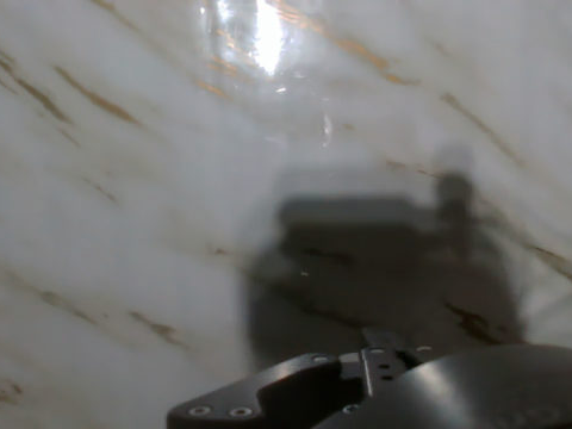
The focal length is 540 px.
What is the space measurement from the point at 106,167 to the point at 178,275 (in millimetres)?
100

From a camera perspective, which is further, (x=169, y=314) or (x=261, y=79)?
(x=169, y=314)

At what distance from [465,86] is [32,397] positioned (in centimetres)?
42.6

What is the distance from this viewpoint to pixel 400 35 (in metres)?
0.40

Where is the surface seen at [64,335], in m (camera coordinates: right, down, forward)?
(-0.179, 0.098, 0.438)

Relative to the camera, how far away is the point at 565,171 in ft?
1.37

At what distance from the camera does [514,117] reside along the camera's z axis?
40.9 centimetres

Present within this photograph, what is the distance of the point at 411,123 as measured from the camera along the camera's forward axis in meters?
0.41

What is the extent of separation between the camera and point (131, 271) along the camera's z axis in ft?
1.41

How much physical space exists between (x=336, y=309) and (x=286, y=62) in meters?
0.20

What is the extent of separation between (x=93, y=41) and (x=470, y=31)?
275 mm

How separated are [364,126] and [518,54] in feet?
0.41

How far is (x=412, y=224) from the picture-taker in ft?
1.39

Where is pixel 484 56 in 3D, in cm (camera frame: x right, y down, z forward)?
(14.7, -11.7, 40.0)

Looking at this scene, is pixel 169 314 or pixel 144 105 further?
pixel 169 314

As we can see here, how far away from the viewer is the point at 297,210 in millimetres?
420

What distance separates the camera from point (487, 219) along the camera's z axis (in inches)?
16.69

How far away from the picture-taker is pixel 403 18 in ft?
1.29

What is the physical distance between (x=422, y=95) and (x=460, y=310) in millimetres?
174

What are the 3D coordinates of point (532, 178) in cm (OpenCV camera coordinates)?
(19.1, -2.8, 41.8)

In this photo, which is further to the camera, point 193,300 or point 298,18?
point 193,300
